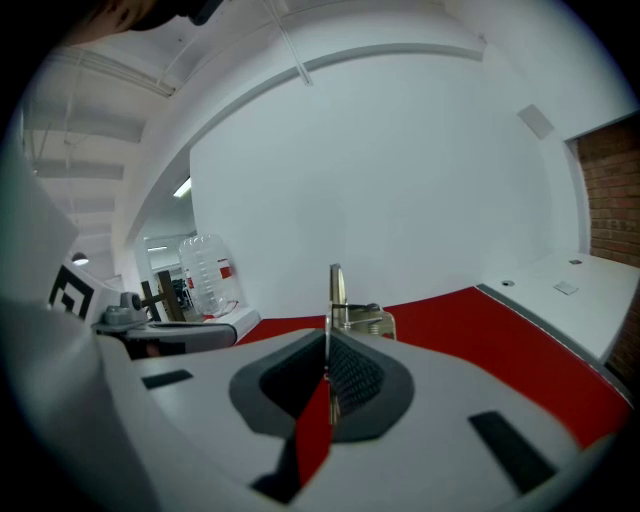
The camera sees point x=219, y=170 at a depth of 77.2 cm.
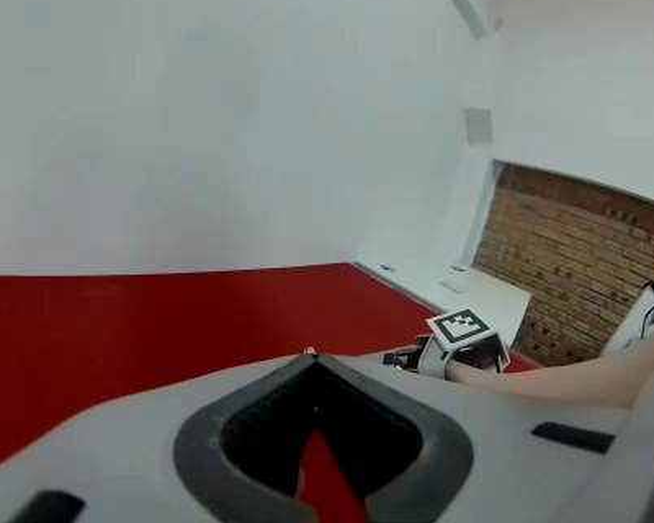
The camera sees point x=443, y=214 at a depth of 143.7 cm.
